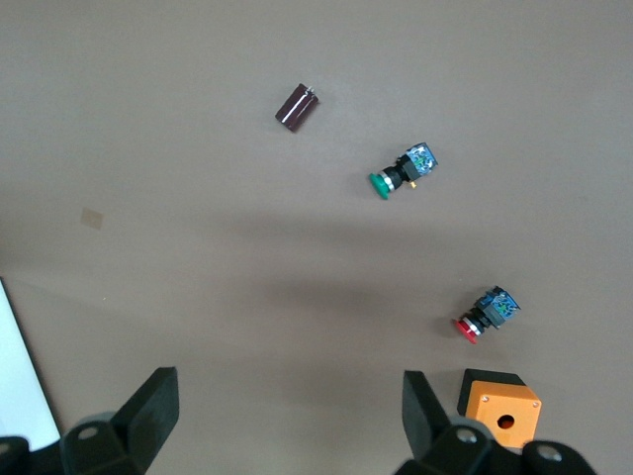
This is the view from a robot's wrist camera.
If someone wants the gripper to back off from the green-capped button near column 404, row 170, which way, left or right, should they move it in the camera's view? left
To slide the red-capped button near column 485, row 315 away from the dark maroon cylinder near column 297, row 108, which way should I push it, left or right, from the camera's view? right
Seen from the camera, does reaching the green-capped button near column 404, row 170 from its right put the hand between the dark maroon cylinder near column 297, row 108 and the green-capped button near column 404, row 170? no
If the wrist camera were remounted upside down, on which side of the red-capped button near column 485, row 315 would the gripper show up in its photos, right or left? right
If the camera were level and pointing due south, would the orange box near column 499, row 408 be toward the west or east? west
